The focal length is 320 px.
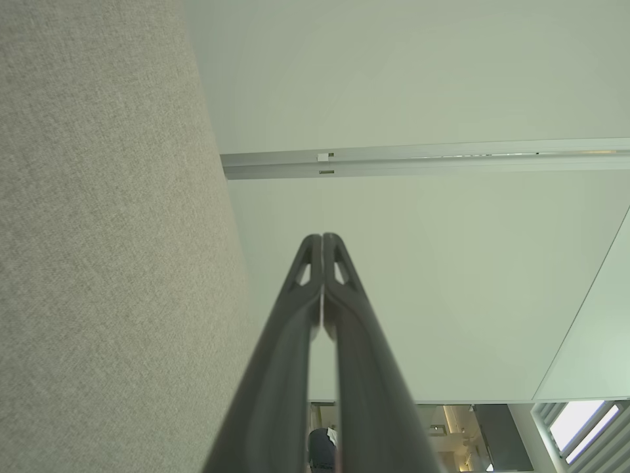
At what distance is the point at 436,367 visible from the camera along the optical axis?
3.695ft

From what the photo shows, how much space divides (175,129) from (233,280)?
0.217 metres

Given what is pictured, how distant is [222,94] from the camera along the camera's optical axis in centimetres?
64.8

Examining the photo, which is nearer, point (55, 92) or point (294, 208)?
point (55, 92)

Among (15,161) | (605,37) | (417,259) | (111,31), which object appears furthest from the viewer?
(417,259)

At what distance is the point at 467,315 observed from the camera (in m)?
0.977

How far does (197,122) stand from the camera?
32.3 cm

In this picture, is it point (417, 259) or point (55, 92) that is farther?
point (417, 259)

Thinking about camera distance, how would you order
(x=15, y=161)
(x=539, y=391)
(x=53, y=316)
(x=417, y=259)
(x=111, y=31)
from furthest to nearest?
(x=539, y=391)
(x=417, y=259)
(x=111, y=31)
(x=53, y=316)
(x=15, y=161)

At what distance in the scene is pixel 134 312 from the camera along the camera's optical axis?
0.220 metres

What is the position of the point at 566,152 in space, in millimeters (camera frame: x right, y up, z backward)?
(562, 187, -683)

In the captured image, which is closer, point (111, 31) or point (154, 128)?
point (111, 31)

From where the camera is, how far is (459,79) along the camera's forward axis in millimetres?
608

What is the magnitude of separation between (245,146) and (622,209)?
928 mm

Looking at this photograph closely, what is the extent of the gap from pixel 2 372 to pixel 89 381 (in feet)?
0.176

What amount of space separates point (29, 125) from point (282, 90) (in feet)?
1.839

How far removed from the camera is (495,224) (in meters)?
0.795

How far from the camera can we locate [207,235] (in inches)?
13.36

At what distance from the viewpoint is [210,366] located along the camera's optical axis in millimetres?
340

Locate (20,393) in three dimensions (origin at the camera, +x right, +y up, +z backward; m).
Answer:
(-0.136, -0.073, -0.141)

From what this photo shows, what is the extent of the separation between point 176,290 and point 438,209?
673 millimetres

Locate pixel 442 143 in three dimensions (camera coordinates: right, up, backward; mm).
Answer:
(281, 204, -681)

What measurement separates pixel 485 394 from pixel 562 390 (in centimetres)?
28.2
